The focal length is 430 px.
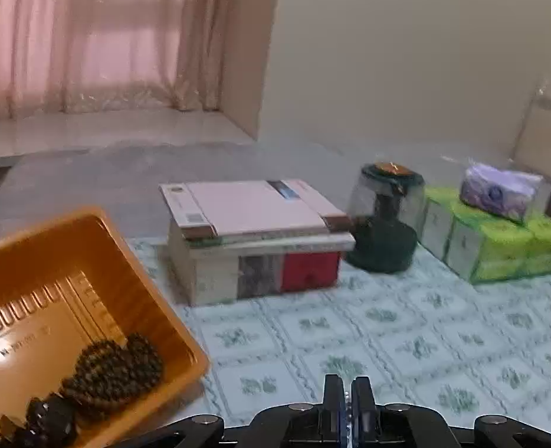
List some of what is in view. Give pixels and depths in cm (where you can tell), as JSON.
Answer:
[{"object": "dark green jar", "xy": [385, 222], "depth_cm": 68.8}, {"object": "tray", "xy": [22, 257], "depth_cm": 39.3}, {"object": "beads", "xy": [117, 372], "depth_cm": 38.6}, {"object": "thin pearl-like bead chain", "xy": [347, 408]}]

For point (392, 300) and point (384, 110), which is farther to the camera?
point (384, 110)

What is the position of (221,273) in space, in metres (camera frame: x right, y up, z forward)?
(-0.070, -0.062, 0.565)

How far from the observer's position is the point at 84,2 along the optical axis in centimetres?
170.4

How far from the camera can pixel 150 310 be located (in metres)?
0.429

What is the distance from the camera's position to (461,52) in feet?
5.065

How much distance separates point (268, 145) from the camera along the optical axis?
1372mm

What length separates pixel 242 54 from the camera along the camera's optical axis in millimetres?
1673

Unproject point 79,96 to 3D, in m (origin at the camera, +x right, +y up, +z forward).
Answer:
(-0.920, 0.607, 1.860)

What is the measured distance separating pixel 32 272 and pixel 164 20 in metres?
1.789

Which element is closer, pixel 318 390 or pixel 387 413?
pixel 387 413

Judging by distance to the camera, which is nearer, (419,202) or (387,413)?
(387,413)

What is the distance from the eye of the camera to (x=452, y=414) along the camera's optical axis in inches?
16.04

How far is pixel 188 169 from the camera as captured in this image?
1.072 m

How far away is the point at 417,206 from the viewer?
0.671 metres

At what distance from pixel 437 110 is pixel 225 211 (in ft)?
4.291

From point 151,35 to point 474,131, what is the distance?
4.944 ft

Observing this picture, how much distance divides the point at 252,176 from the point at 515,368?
2.484 ft
